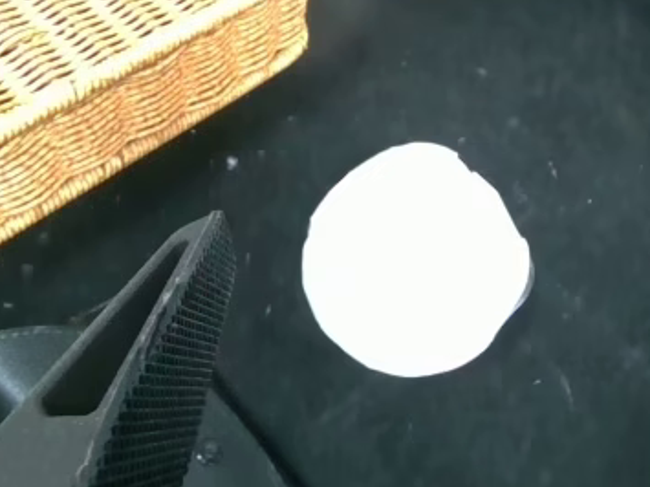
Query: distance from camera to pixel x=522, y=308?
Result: Its depth is about 286 mm.
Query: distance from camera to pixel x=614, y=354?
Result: Its depth is about 282 mm.
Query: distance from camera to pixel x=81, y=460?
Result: Its depth is about 74 mm.
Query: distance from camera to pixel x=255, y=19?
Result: Its depth is about 282 mm.
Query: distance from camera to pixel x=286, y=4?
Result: Its depth is about 292 mm.
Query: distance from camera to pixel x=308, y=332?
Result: Its depth is about 272 mm.
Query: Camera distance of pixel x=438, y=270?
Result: The camera is 267 mm from pixel x=438, y=270.
